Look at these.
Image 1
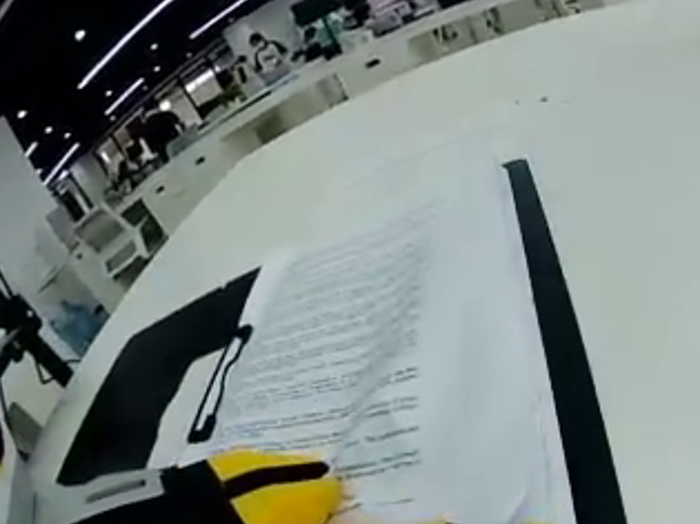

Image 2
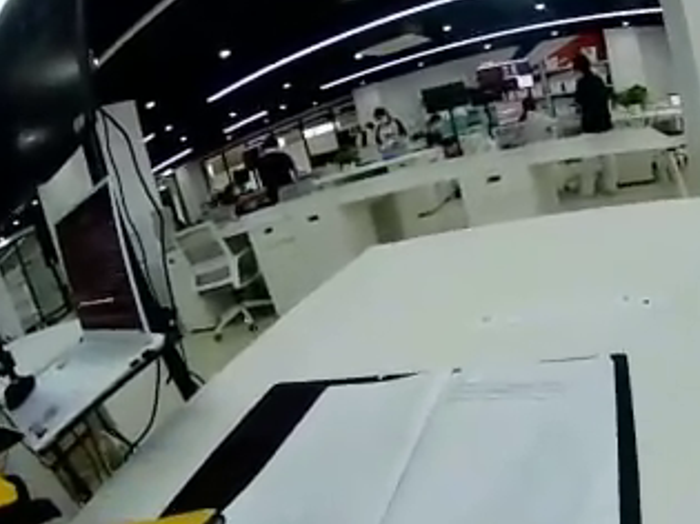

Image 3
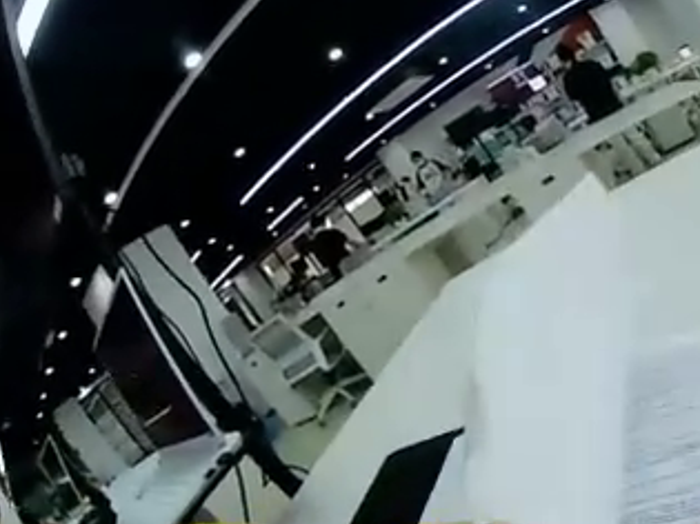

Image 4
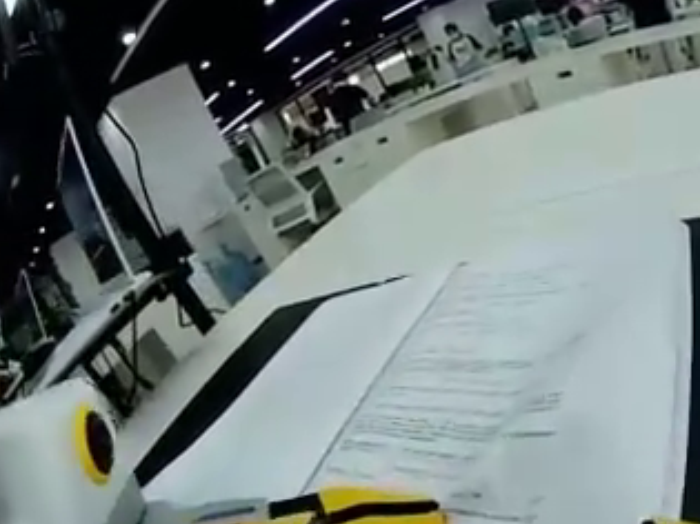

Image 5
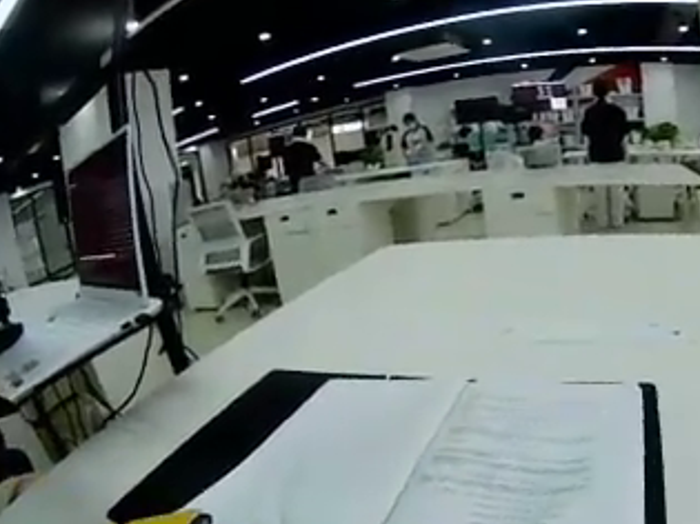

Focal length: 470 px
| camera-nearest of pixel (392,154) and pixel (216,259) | Pixel (216,259) |
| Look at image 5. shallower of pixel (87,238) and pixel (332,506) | Pixel (332,506) |
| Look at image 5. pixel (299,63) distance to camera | 5.784 m |
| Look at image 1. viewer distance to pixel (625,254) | 0.198 m |
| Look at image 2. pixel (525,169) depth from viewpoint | 2.322 m |
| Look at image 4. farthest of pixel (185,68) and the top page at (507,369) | Pixel (185,68) |
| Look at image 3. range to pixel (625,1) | 4.989 m |
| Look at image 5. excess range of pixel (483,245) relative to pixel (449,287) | 0.283 m |
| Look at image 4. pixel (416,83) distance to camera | 5.671 m |
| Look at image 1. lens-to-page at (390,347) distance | 0.220 m |
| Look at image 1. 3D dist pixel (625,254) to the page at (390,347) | 0.124 m |
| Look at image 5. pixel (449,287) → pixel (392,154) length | 5.363 m |
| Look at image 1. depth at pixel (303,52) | 5.775 m |
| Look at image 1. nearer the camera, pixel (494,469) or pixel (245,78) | Pixel (494,469) |
